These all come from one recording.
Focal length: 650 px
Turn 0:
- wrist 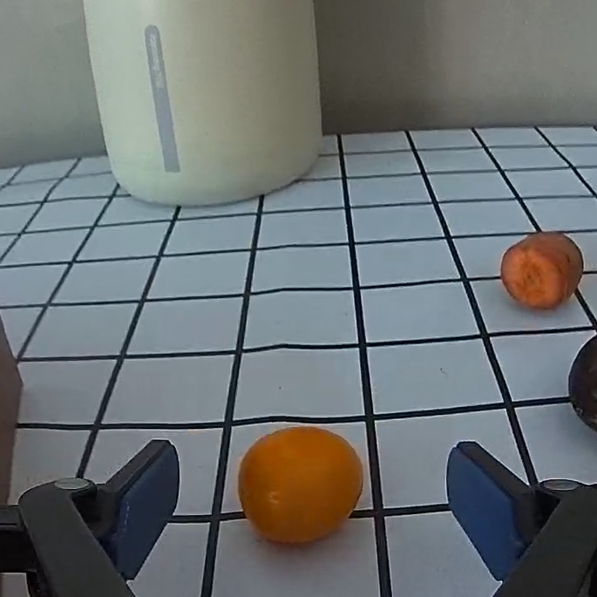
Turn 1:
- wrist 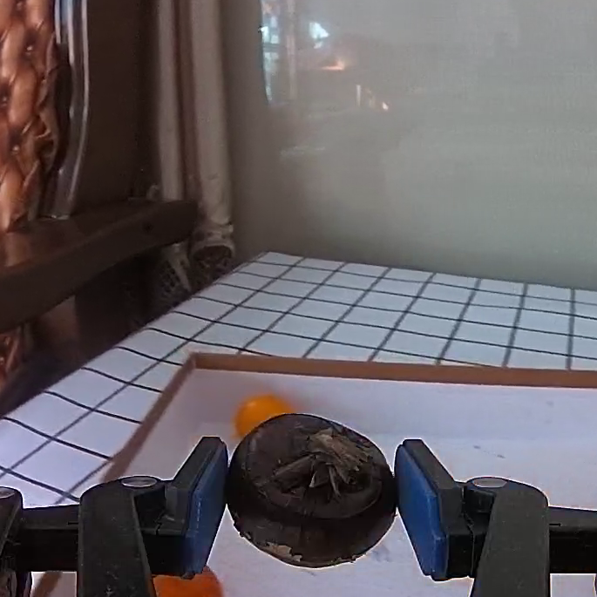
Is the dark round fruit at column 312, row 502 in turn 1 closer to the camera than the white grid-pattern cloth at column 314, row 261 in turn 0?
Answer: yes
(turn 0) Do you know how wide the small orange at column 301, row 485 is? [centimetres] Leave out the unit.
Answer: 3.4
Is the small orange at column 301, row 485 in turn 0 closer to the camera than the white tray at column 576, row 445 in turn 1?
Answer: yes
